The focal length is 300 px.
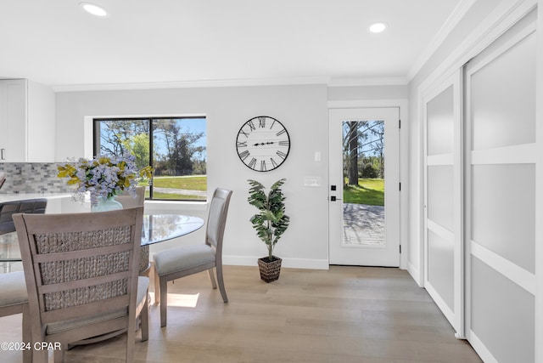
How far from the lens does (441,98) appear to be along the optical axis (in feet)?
8.42

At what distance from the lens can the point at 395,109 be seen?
3.63 m

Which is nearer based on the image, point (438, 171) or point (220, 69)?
point (438, 171)

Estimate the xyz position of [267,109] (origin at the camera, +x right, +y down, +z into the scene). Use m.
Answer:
(-0.05, -0.90, 3.72)

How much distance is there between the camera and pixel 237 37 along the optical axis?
101 inches

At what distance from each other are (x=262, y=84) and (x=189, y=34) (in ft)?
4.40

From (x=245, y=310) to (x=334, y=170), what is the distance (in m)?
2.00

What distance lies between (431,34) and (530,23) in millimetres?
1162

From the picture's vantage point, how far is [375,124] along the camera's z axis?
12.0ft

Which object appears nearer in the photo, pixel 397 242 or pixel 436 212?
pixel 436 212

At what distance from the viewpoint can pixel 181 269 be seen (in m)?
2.41

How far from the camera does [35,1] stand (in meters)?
2.01

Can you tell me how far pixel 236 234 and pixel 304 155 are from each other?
4.30 feet

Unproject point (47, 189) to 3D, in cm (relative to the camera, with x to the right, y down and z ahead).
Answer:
(-309, 11, 409)

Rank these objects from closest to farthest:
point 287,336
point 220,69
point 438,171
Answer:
point 287,336
point 438,171
point 220,69

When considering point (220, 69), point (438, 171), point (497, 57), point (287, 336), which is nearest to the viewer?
point (497, 57)

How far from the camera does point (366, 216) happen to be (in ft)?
12.2

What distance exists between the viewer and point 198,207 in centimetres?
386

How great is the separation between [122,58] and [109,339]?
8.33 feet

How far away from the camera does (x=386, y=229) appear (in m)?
3.68

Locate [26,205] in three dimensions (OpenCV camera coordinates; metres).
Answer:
(-2.13, 0.21, 2.59)

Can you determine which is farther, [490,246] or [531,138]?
[490,246]

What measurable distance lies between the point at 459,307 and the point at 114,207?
2594 millimetres
